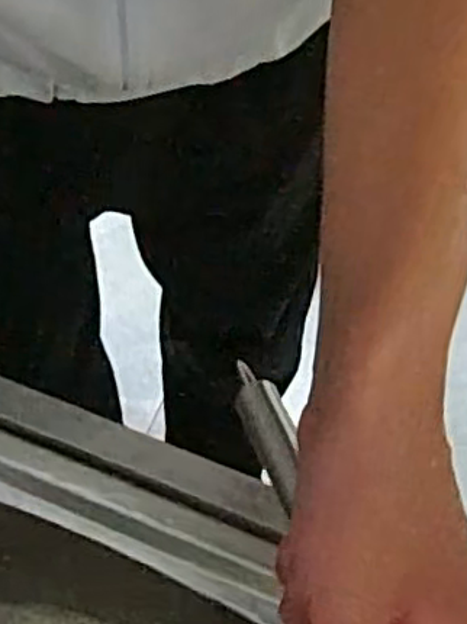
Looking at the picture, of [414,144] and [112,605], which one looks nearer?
[414,144]

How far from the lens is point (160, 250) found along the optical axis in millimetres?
778

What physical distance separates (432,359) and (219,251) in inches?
19.31

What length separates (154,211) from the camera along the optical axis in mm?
762

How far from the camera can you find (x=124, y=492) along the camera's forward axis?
46.9 cm

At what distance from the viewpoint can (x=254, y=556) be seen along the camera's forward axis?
0.45 meters

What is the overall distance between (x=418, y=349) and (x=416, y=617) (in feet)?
0.28

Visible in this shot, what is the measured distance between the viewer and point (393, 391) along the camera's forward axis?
28.0cm

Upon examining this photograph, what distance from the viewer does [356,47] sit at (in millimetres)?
339

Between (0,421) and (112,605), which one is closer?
(0,421)

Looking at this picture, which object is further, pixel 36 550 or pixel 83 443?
pixel 36 550

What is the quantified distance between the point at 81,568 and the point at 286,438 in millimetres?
275

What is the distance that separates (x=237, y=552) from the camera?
45.1 cm

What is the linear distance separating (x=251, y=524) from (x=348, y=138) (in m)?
0.21

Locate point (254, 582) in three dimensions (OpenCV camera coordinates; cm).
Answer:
(1.1, 14.0, 44.4)

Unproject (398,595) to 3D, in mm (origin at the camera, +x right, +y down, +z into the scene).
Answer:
(51, 87, 266)

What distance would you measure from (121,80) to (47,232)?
1.320 ft

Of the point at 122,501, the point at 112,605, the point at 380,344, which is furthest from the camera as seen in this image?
the point at 112,605

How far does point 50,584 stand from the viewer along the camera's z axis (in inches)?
22.28

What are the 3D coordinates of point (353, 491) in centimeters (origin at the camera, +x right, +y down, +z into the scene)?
(3.6, 5.4, 26.4)

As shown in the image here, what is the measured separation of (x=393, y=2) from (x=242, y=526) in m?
0.26

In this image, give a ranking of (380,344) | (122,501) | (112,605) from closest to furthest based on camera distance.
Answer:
(380,344) → (122,501) → (112,605)

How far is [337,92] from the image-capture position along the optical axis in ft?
1.13
